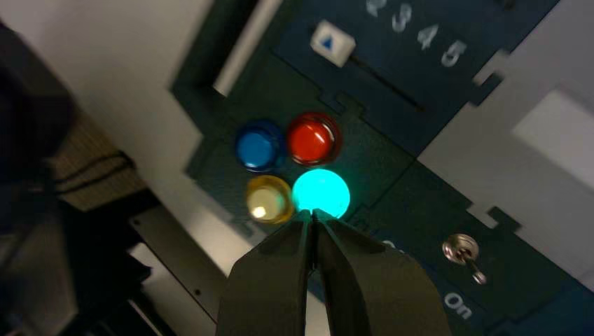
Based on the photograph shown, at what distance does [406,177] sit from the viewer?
0.163 meters

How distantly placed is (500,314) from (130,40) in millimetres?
371

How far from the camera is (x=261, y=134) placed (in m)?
0.174

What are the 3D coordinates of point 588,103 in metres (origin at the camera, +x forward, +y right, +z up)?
(0.134, 0.133, 0.028)

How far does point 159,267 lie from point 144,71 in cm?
30.1

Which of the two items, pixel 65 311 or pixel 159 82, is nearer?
pixel 65 311

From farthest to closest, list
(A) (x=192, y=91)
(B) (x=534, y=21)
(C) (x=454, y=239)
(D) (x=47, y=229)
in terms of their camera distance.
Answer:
(D) (x=47, y=229) > (A) (x=192, y=91) > (C) (x=454, y=239) > (B) (x=534, y=21)

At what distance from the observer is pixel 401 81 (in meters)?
0.153

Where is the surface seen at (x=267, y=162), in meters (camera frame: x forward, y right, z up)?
(0.178, -0.017, 0.002)

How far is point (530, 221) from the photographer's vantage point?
15.0 cm

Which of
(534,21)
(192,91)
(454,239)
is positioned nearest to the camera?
(534,21)

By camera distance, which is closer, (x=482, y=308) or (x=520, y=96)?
(x=520, y=96)

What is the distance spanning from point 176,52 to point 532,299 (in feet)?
1.066

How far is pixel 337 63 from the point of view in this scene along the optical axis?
0.502ft

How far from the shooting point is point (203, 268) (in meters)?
0.493

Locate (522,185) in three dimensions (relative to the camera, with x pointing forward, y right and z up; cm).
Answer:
(14.8, 11.4, -1.0)

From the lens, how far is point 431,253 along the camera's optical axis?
16.8 cm

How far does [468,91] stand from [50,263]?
317 mm

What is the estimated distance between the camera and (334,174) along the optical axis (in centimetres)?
17.4

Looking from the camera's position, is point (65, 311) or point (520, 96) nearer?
point (520, 96)

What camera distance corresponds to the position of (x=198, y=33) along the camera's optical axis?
0.181 m

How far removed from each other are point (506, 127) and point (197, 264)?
0.472 meters

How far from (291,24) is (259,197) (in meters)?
0.101
